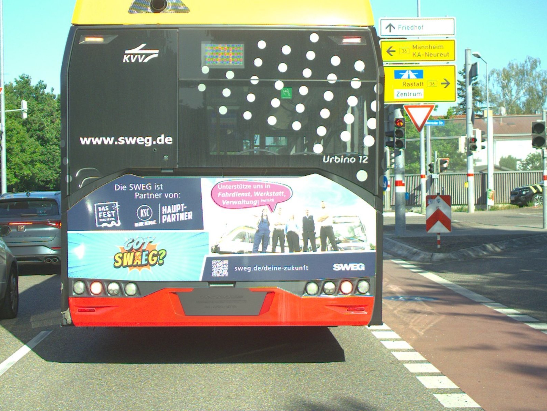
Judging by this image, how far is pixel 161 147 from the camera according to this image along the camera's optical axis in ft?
29.5

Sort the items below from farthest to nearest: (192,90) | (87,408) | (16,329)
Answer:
(16,329)
(192,90)
(87,408)

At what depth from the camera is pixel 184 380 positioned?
9229 millimetres

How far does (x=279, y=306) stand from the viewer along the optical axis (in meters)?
9.12

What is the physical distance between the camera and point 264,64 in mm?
8878

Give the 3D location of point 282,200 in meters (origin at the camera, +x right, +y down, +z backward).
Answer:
(0.07, -0.04, -9.04)

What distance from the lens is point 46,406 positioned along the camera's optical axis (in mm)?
8042

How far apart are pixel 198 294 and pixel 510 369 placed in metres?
2.73

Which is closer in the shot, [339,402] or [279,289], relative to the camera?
[339,402]

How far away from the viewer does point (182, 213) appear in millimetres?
9044

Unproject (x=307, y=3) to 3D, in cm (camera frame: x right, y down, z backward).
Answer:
(27, -156, -914)

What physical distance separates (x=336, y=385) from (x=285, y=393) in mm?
551

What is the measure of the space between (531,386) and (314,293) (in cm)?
180

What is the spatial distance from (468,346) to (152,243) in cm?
358

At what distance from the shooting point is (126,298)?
9.10 m

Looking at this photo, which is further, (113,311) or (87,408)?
(113,311)

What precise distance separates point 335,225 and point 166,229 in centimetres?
132

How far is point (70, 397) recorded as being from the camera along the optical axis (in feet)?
27.5

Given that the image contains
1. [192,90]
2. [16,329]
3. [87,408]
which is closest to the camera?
[87,408]

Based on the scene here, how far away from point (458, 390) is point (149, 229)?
2.64 m

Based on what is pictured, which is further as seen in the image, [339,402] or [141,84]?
[141,84]

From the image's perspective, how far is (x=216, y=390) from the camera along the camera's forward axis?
28.4ft

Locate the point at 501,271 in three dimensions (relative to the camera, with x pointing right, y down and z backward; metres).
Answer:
(3.97, 1.13, -20.52)
